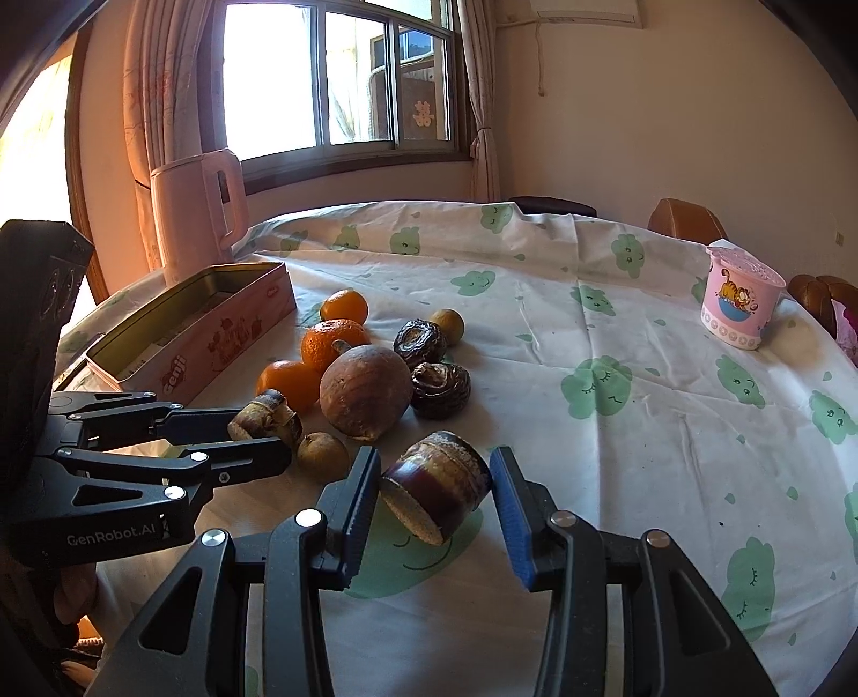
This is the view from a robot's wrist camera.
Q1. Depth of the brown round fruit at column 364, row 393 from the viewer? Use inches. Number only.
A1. 5.7

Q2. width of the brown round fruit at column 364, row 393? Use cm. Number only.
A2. 4.2

